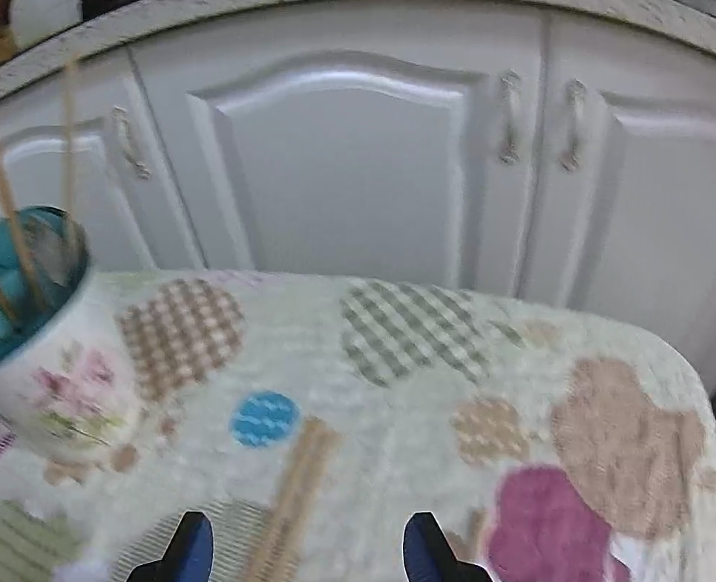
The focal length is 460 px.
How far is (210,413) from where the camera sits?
275mm

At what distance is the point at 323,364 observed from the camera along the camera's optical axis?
0.983 ft

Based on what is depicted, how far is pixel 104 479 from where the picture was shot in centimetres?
23.9

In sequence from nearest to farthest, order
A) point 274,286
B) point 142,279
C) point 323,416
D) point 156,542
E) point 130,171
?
point 156,542, point 323,416, point 274,286, point 142,279, point 130,171

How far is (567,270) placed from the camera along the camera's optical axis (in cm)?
56.5

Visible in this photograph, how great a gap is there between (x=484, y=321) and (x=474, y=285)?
0.302 meters

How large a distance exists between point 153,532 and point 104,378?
0.095 metres

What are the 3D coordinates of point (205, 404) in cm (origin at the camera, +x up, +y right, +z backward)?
(-7.2, -10.0, -28.1)

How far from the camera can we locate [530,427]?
25.2 cm

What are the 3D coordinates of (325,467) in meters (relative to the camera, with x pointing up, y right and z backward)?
(-0.098, -0.017, -0.241)

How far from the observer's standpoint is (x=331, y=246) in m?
0.602

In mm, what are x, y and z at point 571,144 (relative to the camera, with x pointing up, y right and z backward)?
(175, 236, -455)

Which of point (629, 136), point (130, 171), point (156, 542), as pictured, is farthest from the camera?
point (130, 171)

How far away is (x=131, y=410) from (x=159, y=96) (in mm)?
388

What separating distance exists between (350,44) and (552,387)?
37.1 centimetres

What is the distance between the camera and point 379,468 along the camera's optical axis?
0.239 meters

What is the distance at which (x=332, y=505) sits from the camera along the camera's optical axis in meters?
0.223

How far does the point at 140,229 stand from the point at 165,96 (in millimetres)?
217

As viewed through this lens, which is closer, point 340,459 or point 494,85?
point 340,459

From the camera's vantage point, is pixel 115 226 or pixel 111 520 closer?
pixel 111 520

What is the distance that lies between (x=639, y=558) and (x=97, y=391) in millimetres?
322

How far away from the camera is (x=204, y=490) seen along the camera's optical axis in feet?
0.762

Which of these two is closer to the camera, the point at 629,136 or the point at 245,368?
the point at 245,368
